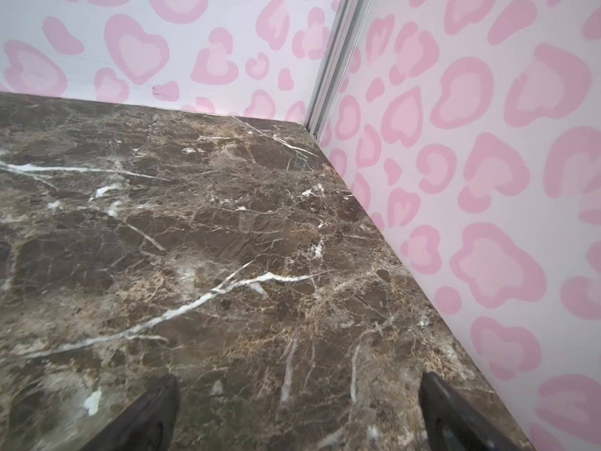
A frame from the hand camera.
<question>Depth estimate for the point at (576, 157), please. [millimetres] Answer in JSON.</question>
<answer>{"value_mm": 219}</answer>
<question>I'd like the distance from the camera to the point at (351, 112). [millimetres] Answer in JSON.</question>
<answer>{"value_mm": 440}</answer>
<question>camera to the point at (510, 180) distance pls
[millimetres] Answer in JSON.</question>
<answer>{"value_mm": 260}</answer>
